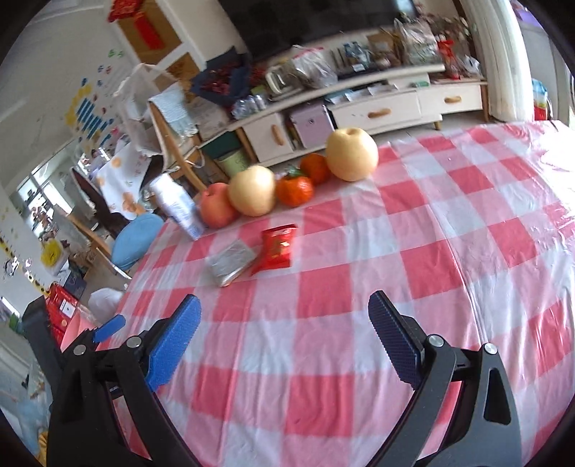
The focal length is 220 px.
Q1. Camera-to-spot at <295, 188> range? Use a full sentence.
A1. The spot at <295, 188> is at a depth of 31.0 centimeters.

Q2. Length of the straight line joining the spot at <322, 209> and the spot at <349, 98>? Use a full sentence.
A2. A string stretched from the spot at <322, 209> to the spot at <349, 98> would measure 113.4 centimeters.

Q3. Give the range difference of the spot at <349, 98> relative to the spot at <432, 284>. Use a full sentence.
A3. From the viewpoint, the spot at <349, 98> is farther than the spot at <432, 284> by approximately 91.3 centimeters.

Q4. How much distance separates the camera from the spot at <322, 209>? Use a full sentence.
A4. The camera sees the spot at <322, 209> at a depth of 30.3 centimeters.

